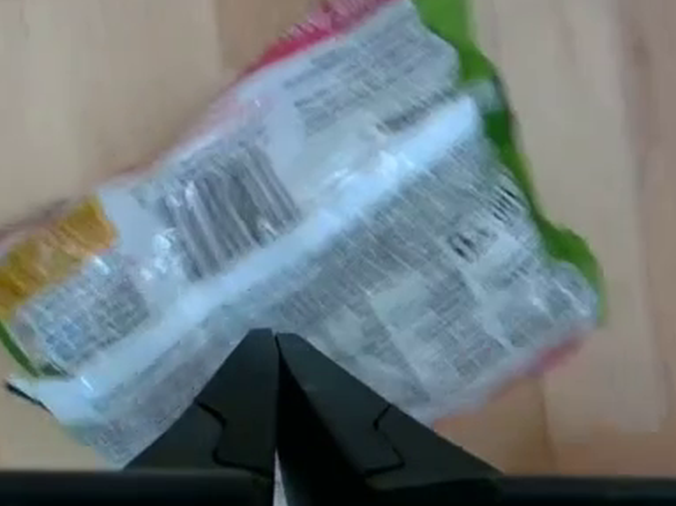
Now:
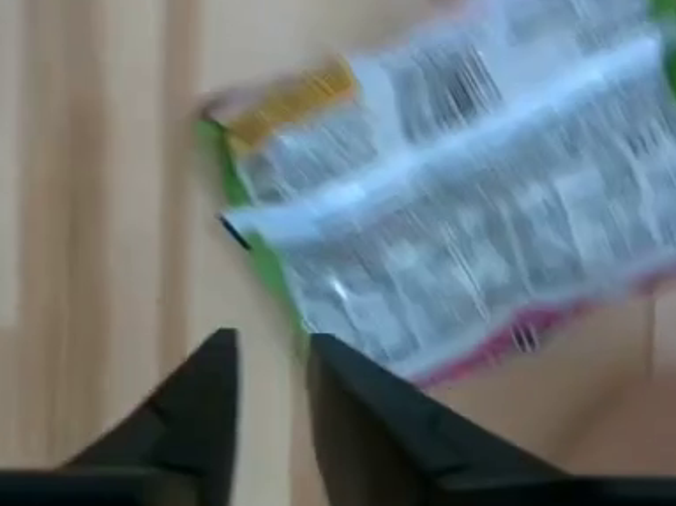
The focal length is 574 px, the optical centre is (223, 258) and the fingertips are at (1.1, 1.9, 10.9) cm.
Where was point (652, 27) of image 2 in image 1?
[460, 90]
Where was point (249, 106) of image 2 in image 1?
out of view
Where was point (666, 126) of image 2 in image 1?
[494, 207]
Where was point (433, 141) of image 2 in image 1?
[224, 275]
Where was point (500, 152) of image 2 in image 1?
[304, 274]
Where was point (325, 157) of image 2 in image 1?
[88, 324]
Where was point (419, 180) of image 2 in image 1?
[216, 325]
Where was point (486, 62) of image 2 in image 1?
[273, 164]
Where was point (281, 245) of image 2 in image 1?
[70, 424]
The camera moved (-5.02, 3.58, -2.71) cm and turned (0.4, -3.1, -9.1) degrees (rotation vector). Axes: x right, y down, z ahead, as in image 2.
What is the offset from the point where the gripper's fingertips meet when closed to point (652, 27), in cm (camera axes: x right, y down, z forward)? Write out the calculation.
In image 1: (460, 90)
Lens distortion: small
Corrected for the turn = (460, 90) rotated by (-0.4, 3.1, 9.1) degrees = (521, 133)
Parallax in x = 521 - 652 = -131 px
Pixels from centre = 521 - 223 = 298 px
Depth = (focal length × move right - pixels from centre × move ahead) / parallax = (574 × (-5.02) - 298 × (-2.71)) / (-131) = (-2881.48 - (-807.58)) / (-131) = -2073.9 / (-131) = 15.8 cm
Right of the camera ≈ 12.0 cm
Down from the camera ≈ -6.4 cm
Offset = (right, down, depth) - fingertips = (12.0, -6.4, 15.8) - (1.1, 1.9, 10.9) = (10.9, -8.3, 4.9) cm
Is that point where the fingertips would close? no
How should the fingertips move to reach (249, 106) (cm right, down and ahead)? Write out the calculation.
In image 1: out of view, so can't triangulate
Depth by eye ≈ 16.6 cm
Right of the camera = (x - centre x) × depth / focal length = (249 - 223) × 16.6 / 574 = 0.8 cm
Down from the camera = (y - centre y) × depth / focal length = (106 - 258) × 16.6 / 574 = -4.4 cm
Offset = (right, down, depth) - fingertips = (0.8, -4.4, 16.6) - (1.1, 1.9, 10.9) = (-0.3, -6.3, 5.7) cm
Is that point where the fingertips would close? no
